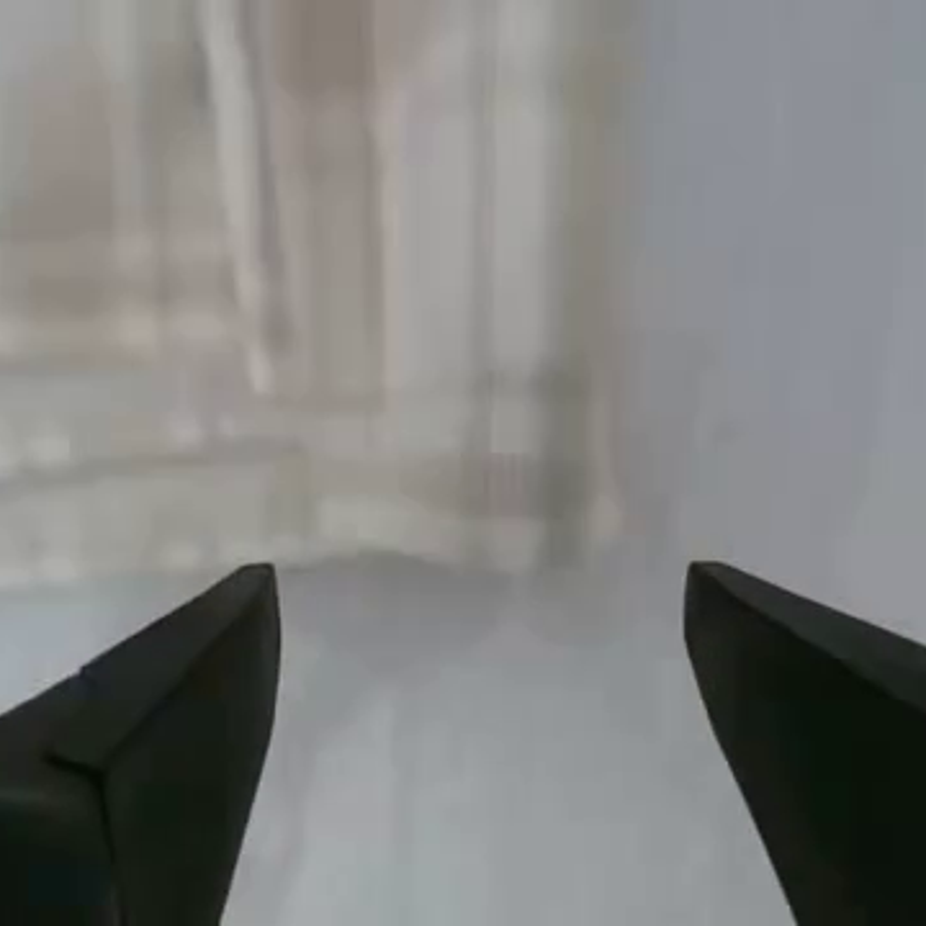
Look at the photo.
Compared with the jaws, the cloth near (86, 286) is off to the left.
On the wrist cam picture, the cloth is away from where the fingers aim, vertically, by 3.3 centimetres up.
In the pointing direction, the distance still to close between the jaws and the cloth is 7.5 centimetres.
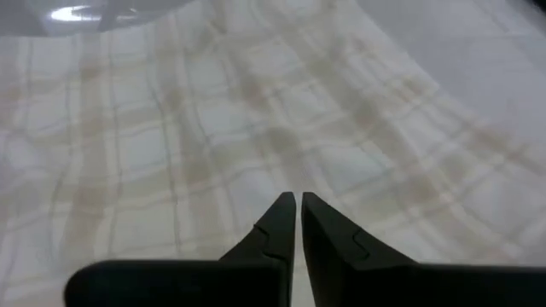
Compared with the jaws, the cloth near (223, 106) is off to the left.
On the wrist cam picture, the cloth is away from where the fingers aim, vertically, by 1.0 centimetres up.
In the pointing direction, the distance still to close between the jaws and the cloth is 14.9 centimetres.
